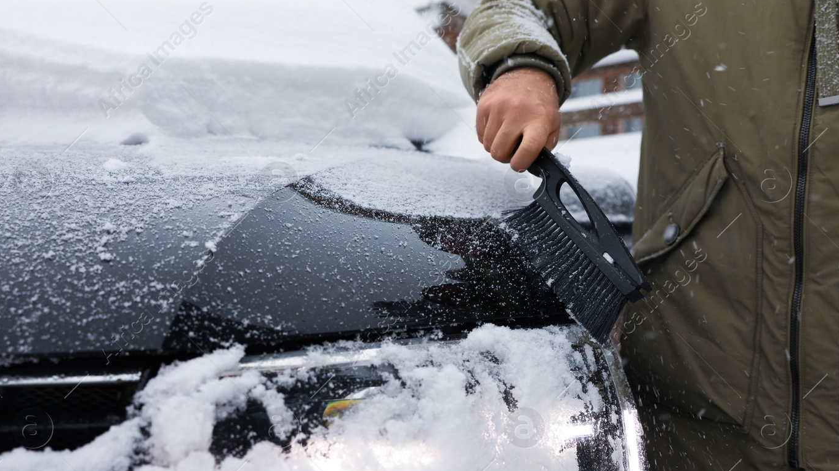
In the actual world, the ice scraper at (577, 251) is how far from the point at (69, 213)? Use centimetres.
47.4
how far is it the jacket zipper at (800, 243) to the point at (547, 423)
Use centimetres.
34.4
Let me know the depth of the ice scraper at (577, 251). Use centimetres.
71.5
